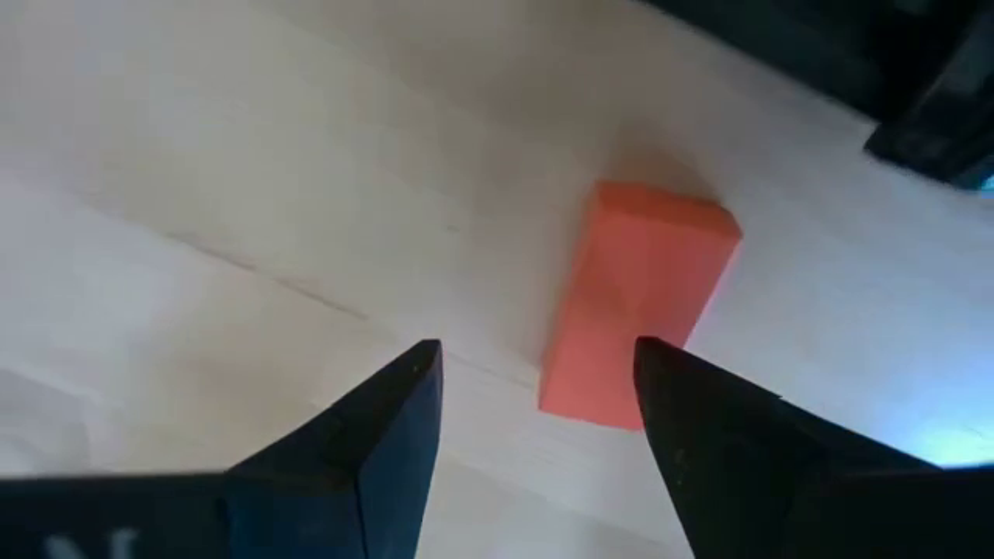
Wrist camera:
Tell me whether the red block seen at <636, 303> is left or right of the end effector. Right
